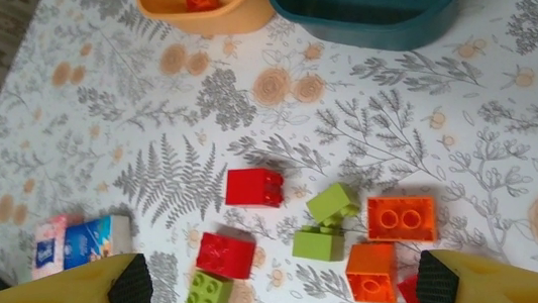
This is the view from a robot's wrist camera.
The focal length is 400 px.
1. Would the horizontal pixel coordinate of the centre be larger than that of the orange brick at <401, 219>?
no
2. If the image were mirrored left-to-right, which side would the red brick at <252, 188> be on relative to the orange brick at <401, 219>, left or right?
right
